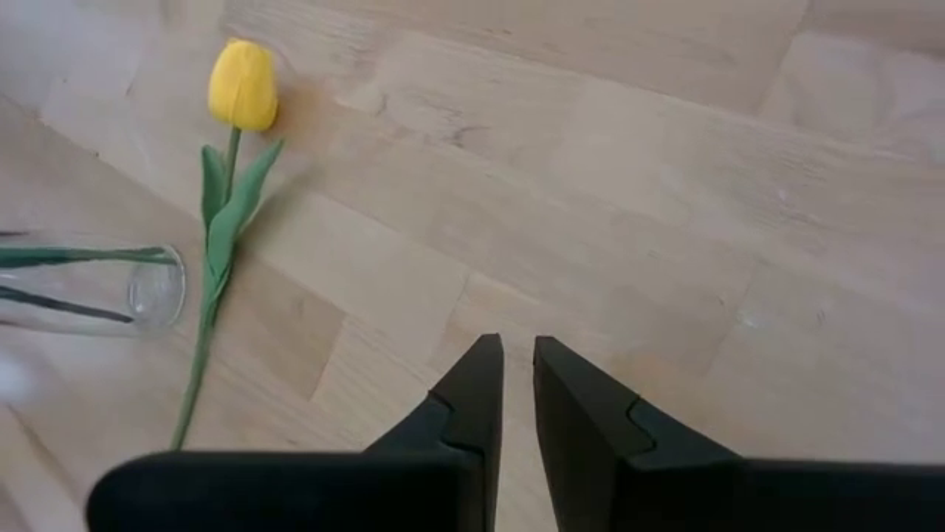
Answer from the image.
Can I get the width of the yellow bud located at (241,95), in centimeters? Maybe 3.2 centimeters.
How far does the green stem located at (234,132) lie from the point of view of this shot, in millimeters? That's 268 millimeters.
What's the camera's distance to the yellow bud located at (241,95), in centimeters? Maybe 24.6 centimeters.
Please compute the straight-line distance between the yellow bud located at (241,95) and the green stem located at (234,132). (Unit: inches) My estimate is 1.2 inches.
